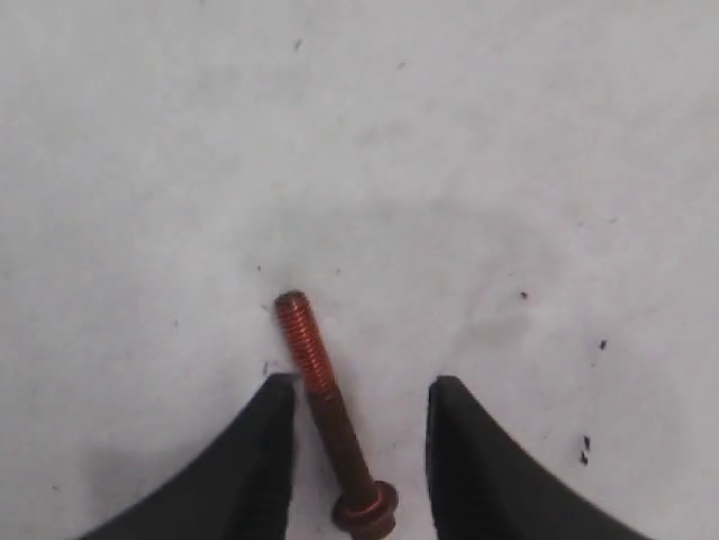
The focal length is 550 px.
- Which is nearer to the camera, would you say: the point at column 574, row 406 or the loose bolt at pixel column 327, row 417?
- The loose bolt at pixel column 327, row 417
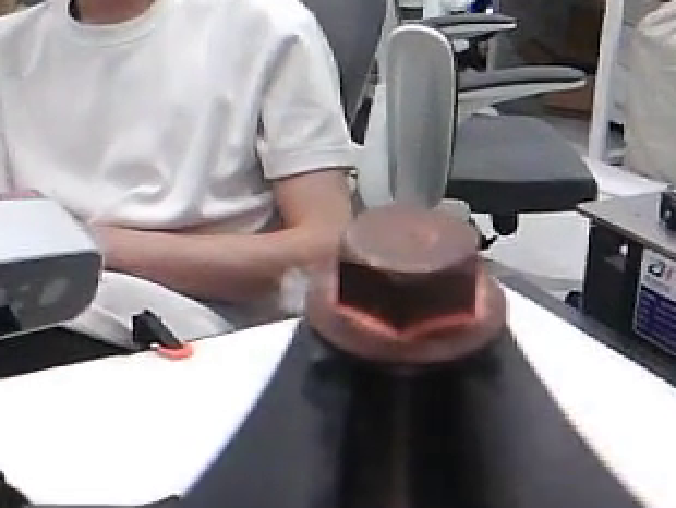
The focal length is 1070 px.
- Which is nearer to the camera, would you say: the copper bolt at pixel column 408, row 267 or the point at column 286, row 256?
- The copper bolt at pixel column 408, row 267
